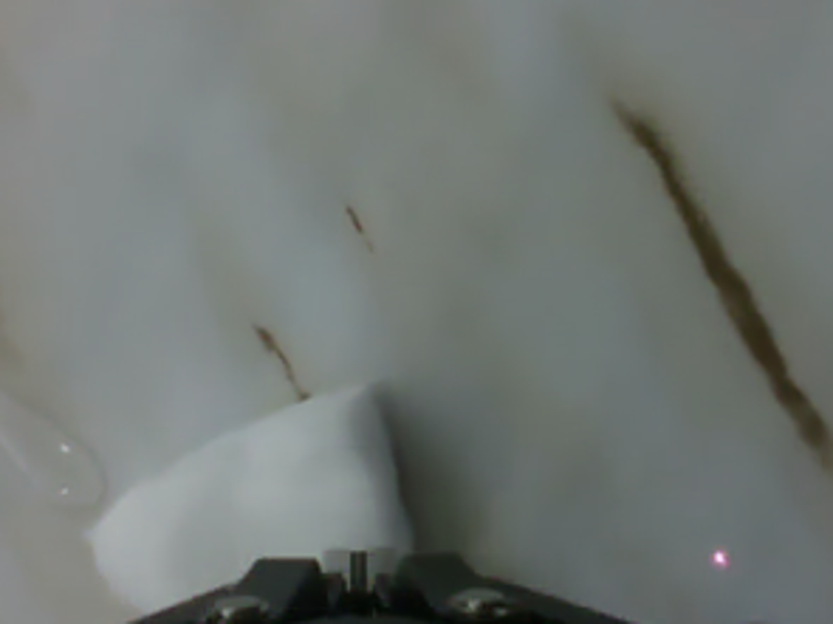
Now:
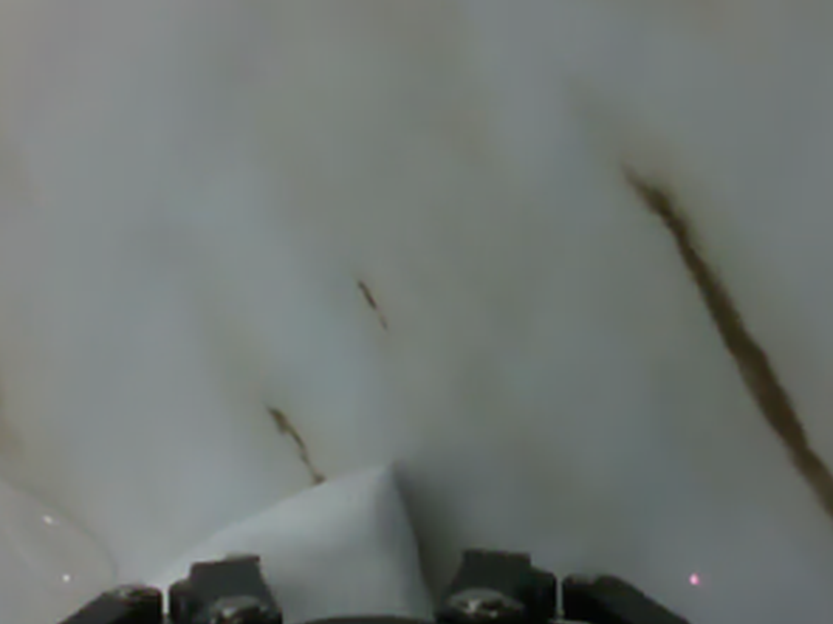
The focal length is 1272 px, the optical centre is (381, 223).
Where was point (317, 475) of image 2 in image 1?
[302, 392]
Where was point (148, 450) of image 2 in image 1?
[140, 367]
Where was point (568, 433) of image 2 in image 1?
[550, 360]
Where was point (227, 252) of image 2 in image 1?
[221, 177]
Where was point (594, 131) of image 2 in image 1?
[582, 63]
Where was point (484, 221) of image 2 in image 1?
[471, 151]
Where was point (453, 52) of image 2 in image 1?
out of view
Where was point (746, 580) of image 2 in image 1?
[724, 510]
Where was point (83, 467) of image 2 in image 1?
[77, 381]
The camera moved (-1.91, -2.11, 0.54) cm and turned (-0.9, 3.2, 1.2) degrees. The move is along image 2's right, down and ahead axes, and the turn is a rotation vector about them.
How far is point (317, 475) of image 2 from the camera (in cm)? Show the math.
In image 1: (302, 392)
Lens distortion: small
With the camera's turn undone = (302, 392) rotated by (0.9, -3.2, -1.2) degrees = (234, 375)
Shift in y = 375 - 475 = -100 px
Pixels from centre = 375 - 223 = 152 px
Depth = (focal length * move down - pixels from centre * move ahead) / shift = (1272 * (-2.11) - 152 * 0.54) / (-100) = (-2683.92 - 82.08) / (-100) = -2766 / (-100) = 27.7 cm
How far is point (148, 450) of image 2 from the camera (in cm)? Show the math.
In image 1: (140, 367)
Lens distortion: small
With the camera's turn undone = (140, 367) rotated by (0.9, -3.2, -1.2) degrees = (69, 354)
Shift in y = 354 - 450 = -96 px
Pixels from centre = 354 - 223 = 131 px
Depth = (focal length * move down - pixels from centre * move ahead) / shift = (1272 * (-2.11) - 131 * 0.54) / (-96) = (-2683.92 - 70.74) / (-96) = -2754.66 / (-96) = 28.7 cm
